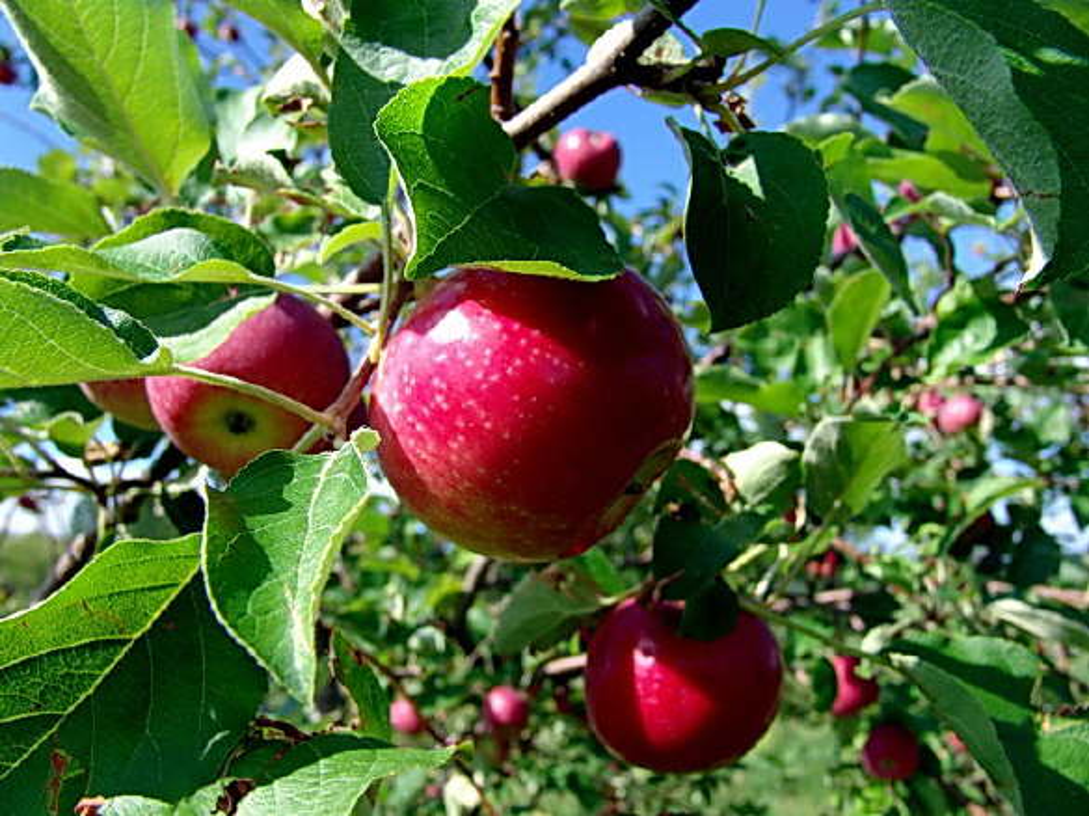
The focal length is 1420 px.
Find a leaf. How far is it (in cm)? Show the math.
Position in the image: (282, 552)
Edges: (259, 662), (302, 455)
Apparent size = √((302 - 259)² + (662 - 455)²) = 211 px
True size ≈ 4.3 cm
Depth = focal length · true size / apparent size = 1420 · 4.3 / 211 = 28.9 cm
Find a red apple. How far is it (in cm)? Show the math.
Position in the image: (531, 407)
Edges: (378, 455), (687, 358)
Apparent size = √((687 - 378)² + (455 - 358)²) = 324 px
True size ≈ 7.7 cm
Depth = focal length · true size / apparent size = 1420 · 7.7 / 324 = 33.7 cm
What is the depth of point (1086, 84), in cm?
28.5
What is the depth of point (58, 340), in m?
0.31
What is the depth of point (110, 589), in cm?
32.0
